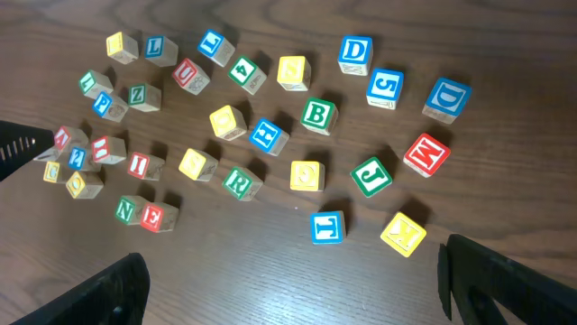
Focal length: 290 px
In this image, the depth of the surface at <298, 199> is roughly 33.5 cm.
The z-distance from the camera to the surface at <171, 209> is 37.8 cm.
In camera coordinates, the surface at <41, 137> has a depth of 25.8 cm.
The picture puts the surface at <274, 240> at a depth of 33.8 cm.
The direct distance between the surface at <362, 274> and the surface at <298, 199> works out to 10.4 cm.
Along the camera's viewing axis, the surface at <362, 274> is 30.1 cm out.
The surface at <400, 137> appears at a camera distance of 30.6 cm.
